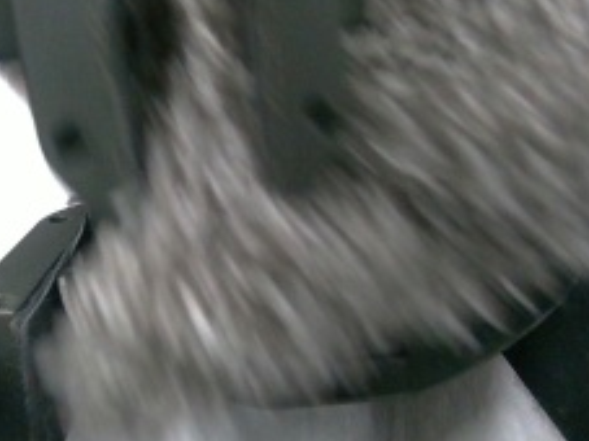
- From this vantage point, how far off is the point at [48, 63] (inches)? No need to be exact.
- The depth is 2 in.
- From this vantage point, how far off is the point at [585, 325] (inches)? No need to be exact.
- The depth is 3 in.
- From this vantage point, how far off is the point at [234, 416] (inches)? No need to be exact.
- The depth is 4 in.
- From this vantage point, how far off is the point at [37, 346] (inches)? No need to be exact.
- The depth is 2 in.
